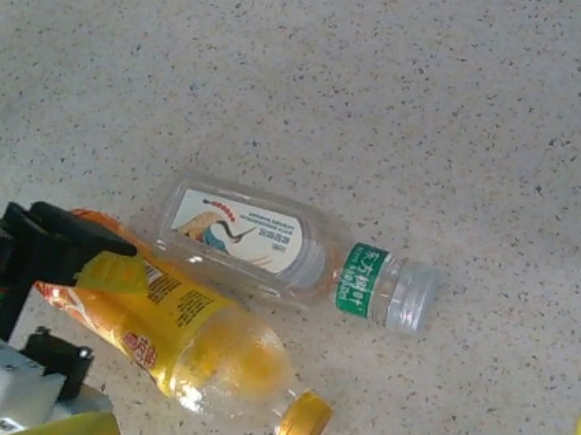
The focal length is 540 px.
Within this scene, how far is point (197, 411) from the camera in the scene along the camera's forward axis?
29.5 cm

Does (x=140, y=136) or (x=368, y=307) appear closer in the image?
(x=368, y=307)

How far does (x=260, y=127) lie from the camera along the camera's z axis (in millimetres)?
381

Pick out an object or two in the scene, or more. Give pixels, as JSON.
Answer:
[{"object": "clear bottle", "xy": [287, 245]}]

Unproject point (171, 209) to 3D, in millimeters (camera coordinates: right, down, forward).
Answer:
(-68, -4, 314)

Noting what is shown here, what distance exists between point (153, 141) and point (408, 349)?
0.235 metres

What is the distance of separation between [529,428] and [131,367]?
24.8 cm

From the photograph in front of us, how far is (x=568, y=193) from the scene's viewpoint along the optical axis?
0.306 metres

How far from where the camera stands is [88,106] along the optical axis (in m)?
0.432

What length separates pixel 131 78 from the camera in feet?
1.402

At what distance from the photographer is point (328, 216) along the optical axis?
0.347 metres

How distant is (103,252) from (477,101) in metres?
0.242

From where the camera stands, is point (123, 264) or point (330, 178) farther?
point (330, 178)

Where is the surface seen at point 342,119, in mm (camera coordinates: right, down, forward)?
(36, -66, 364)

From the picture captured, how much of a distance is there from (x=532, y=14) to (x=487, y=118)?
8.0cm

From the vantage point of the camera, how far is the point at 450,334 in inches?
11.96

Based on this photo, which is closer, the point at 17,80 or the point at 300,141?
the point at 300,141

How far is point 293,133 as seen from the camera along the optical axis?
1.222ft
